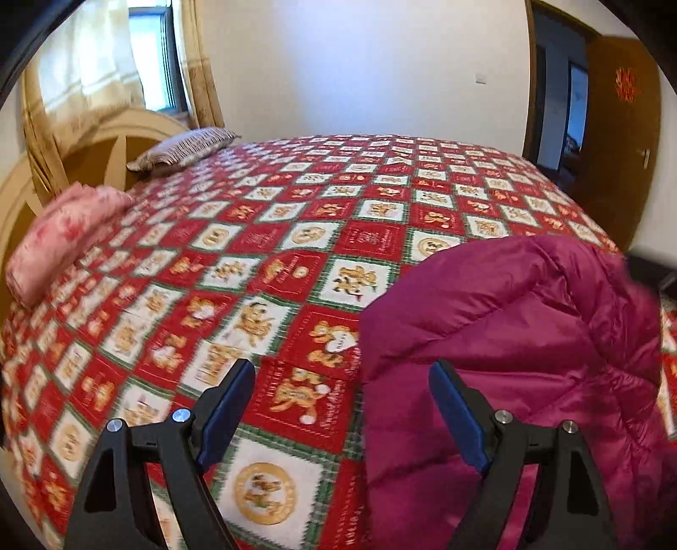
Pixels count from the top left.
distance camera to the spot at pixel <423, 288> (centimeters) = 15.7
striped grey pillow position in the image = <186, 148>
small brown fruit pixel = No small brown fruit visible
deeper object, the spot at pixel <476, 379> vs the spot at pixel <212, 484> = spot at pixel <212, 484>
